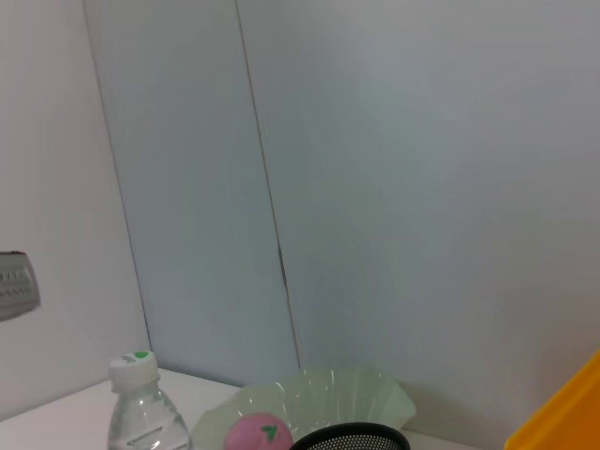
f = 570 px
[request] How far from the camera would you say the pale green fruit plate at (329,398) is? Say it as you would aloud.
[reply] six hundred thirty-eight millimetres
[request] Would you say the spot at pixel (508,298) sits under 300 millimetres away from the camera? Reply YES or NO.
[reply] NO
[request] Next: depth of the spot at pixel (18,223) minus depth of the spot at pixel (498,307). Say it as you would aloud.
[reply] three hundred fifty-nine millimetres
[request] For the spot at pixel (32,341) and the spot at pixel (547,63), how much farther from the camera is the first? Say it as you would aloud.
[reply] four hundred forty-four millimetres
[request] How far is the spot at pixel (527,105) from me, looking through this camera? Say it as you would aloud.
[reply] four hundred forty-seven millimetres
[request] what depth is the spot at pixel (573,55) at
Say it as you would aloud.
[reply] four hundred seventeen millimetres
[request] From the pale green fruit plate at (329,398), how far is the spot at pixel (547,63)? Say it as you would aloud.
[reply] four hundred nine millimetres
